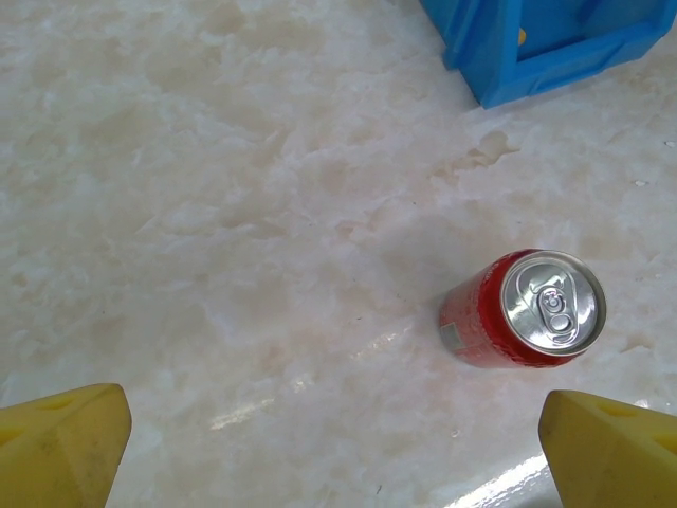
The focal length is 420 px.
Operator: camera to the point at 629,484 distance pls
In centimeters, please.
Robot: Approximately 6.9 centimetres.
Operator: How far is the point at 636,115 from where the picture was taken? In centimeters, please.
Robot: Approximately 37.0 centimetres.
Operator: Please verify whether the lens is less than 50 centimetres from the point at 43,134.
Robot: Yes.
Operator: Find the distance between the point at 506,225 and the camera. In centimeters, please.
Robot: Approximately 34.3 centimetres.
